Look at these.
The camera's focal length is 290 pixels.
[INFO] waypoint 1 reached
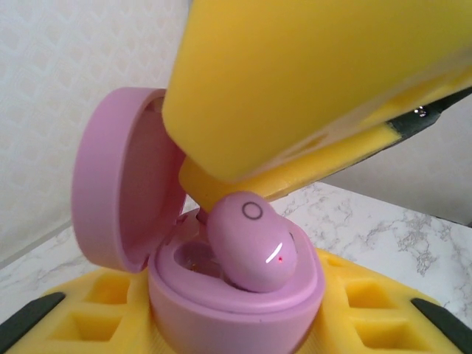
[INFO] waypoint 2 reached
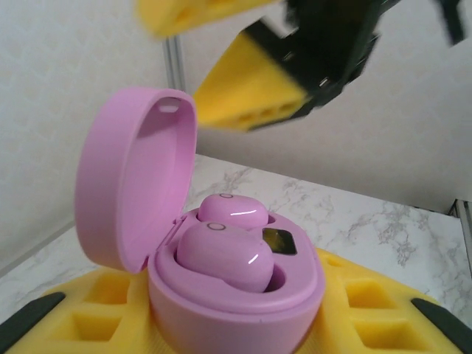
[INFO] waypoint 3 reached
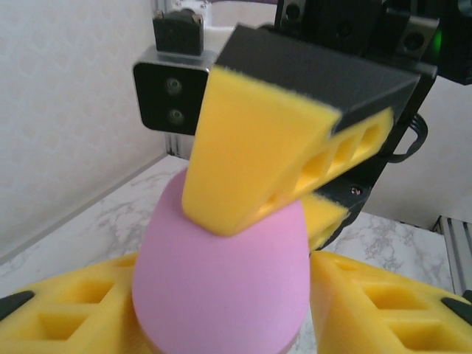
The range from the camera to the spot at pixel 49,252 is 52 cm.
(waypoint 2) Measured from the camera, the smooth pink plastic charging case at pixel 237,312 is 5 cm away.
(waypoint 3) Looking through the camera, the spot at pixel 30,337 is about 5 cm away.
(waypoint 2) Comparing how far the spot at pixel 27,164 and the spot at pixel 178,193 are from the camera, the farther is the spot at pixel 27,164.
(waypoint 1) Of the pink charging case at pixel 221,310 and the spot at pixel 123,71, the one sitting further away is the spot at pixel 123,71.
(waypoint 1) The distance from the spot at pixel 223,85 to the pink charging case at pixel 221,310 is 4 cm.
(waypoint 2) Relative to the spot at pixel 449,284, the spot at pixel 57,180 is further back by 12 cm.
